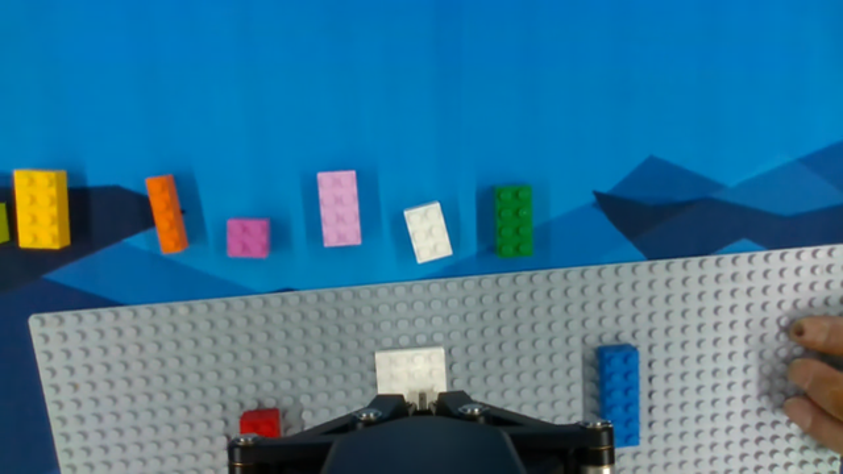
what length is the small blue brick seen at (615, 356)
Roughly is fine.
50 millimeters
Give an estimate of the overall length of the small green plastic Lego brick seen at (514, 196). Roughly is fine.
31 millimeters
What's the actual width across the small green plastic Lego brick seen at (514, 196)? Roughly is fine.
16 millimeters
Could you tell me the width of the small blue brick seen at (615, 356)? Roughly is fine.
18 millimeters
